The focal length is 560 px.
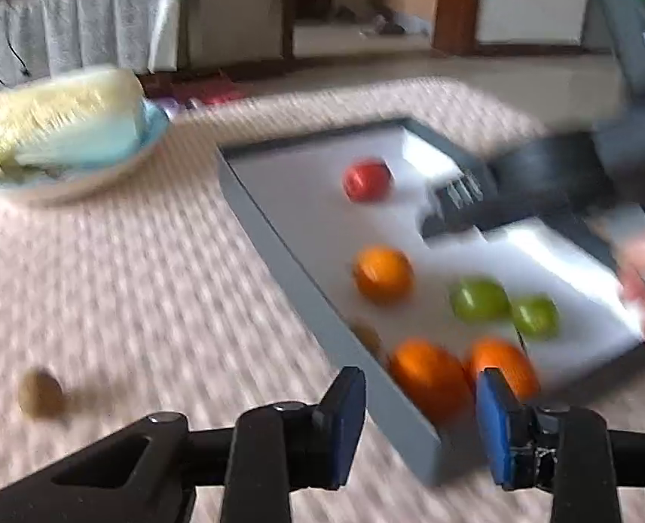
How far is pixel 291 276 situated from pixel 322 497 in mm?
128

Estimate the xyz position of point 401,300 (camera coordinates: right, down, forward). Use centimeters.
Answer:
(4.6, 2.3, 33.0)

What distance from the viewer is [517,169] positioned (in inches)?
7.73

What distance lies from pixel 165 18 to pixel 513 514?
1.748m

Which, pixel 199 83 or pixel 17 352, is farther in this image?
pixel 199 83

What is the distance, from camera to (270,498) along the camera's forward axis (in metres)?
0.074

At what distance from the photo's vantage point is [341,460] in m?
0.109

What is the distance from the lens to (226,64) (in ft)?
7.228

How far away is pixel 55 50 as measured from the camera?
1.534 meters

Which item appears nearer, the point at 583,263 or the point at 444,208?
the point at 444,208

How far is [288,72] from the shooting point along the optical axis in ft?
7.700

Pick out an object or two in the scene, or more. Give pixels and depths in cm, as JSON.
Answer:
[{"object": "padded tabletop", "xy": [47, 305], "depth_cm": 33.1}]

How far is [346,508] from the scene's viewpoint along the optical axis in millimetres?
220

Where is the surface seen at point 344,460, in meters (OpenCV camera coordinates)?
(0.004, 0.041, 0.111)

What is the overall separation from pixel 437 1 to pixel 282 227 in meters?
2.765

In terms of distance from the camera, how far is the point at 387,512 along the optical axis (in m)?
0.217

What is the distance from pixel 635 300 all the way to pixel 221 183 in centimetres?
31.7

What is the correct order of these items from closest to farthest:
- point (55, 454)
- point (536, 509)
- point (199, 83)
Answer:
point (536, 509) → point (55, 454) → point (199, 83)
